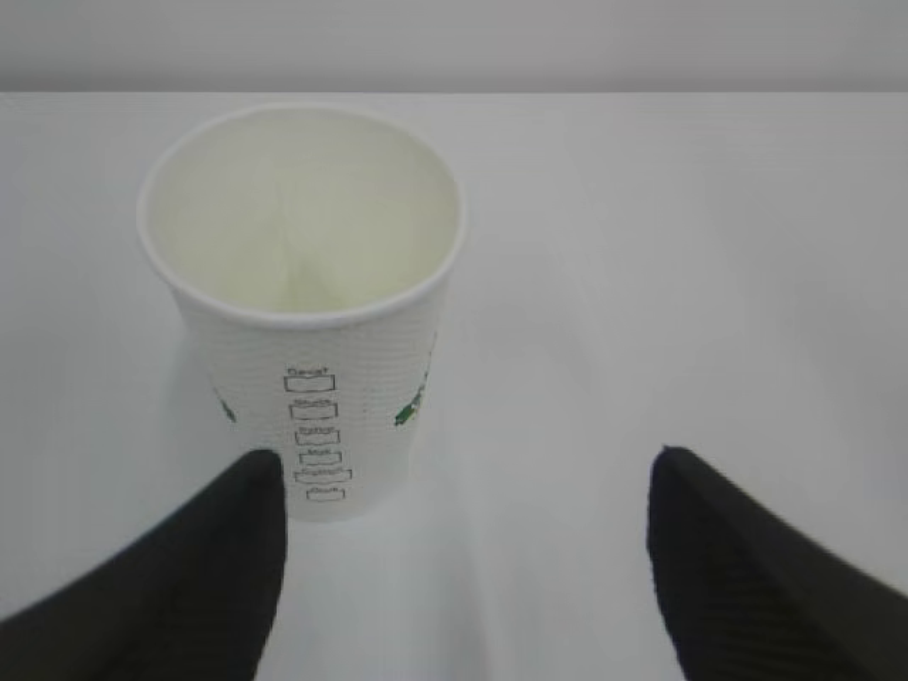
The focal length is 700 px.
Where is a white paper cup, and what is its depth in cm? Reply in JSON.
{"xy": [322, 389], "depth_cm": 17.3}
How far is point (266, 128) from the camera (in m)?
0.20
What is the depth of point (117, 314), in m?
0.30
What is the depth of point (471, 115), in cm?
44.8
